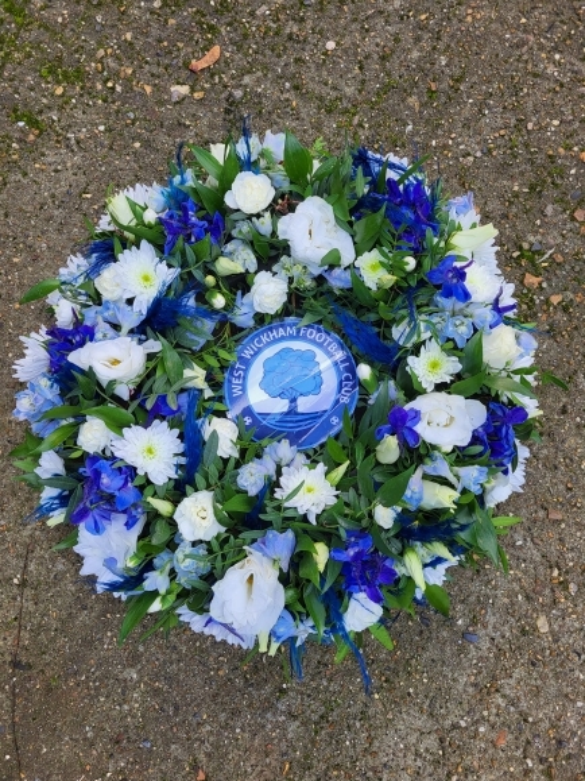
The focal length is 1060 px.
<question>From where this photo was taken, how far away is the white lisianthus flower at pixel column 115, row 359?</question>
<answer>Its depth is about 79.9cm.</answer>
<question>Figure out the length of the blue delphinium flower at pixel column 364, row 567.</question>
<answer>Roughly 5.6cm at its longest.</answer>
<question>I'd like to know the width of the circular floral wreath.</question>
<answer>My estimate is 41.6cm.</answer>
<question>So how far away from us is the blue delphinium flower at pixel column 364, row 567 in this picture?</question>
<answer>About 80.9cm.</answer>
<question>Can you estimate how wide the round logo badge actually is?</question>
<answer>Something like 10.0cm.</answer>
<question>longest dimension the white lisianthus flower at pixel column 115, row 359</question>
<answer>Roughly 6.8cm at its longest.</answer>
